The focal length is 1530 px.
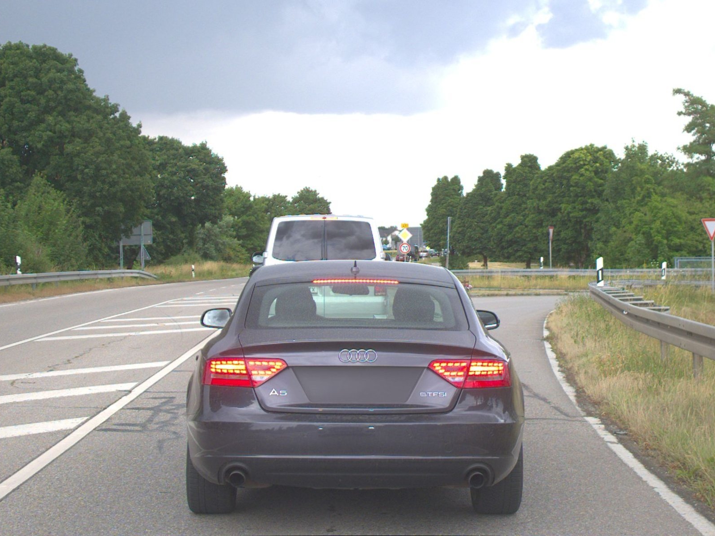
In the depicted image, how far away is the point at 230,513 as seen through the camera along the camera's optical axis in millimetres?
8135

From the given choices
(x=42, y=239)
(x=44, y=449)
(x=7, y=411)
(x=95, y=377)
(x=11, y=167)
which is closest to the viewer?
(x=44, y=449)

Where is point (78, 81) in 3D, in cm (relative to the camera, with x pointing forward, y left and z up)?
(7711, 1403, 934)

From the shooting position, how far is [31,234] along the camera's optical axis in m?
55.1

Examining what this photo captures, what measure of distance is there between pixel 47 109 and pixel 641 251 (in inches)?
1221

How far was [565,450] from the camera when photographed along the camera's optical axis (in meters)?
11.4

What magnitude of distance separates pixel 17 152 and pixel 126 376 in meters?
58.2

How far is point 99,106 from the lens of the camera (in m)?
77.8

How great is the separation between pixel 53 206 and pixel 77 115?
14.0 m

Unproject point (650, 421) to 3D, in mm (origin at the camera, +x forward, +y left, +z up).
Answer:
(11755, -2253, -1175)

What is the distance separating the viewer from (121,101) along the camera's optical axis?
78.2m

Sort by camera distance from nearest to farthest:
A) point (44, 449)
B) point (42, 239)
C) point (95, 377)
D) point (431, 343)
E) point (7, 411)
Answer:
point (431, 343), point (44, 449), point (7, 411), point (95, 377), point (42, 239)

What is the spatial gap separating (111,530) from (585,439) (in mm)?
4914

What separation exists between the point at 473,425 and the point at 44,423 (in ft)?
20.5

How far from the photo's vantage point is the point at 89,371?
18.1m

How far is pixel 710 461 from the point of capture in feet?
31.7

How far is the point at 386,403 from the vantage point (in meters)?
7.56

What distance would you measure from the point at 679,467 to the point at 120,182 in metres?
66.4

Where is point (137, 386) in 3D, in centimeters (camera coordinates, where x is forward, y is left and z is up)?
(1617, 232, -124)

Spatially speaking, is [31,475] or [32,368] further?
[32,368]

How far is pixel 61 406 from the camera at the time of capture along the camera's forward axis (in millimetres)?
14226

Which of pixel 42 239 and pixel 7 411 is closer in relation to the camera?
pixel 7 411

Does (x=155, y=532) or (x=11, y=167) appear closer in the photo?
(x=155, y=532)
